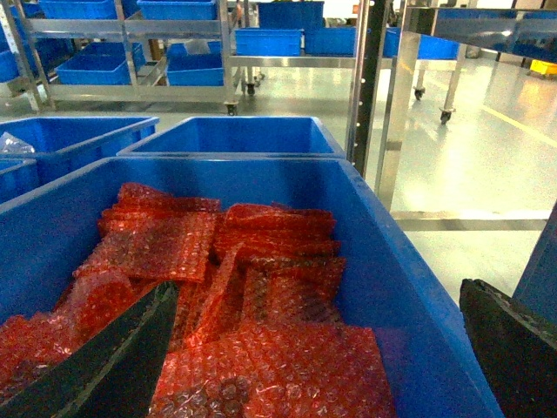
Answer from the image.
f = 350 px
distance from camera to the spot at pixel 371,214?
A. 21cm
B. 14cm
C. 31cm
C.
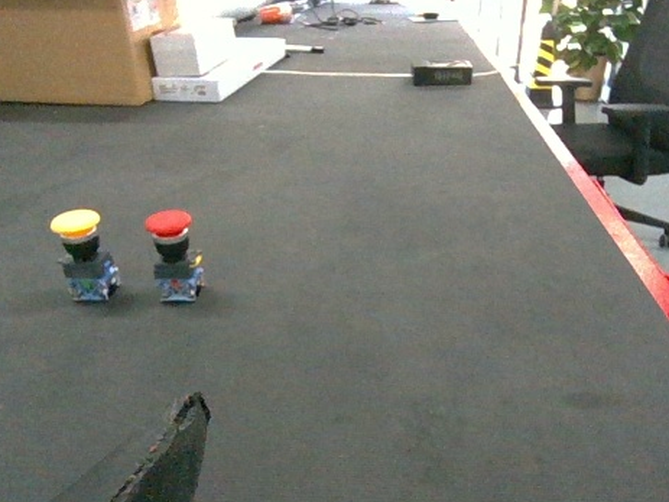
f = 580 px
distance from camera to the spot at pixel 327,158?
A. 27cm
B. 49cm
C. 91cm
C.
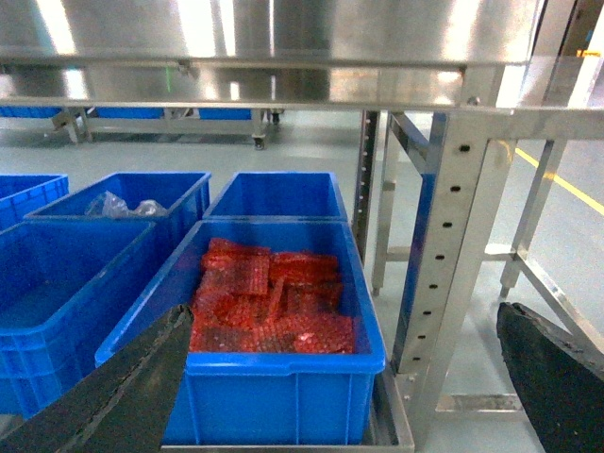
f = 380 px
distance from camera to the spot at pixel 439,196?
A. 27cm
B. 74cm
C. 45cm
C.
